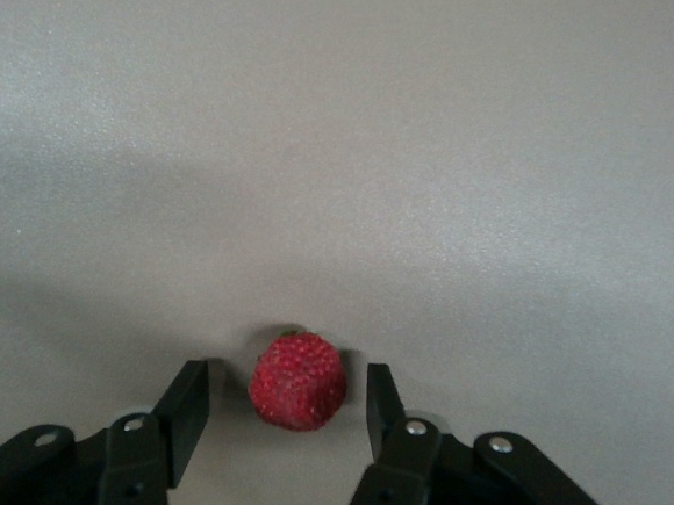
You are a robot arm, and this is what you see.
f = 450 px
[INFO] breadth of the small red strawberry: 0.031 m
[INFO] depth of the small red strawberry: 0.138 m
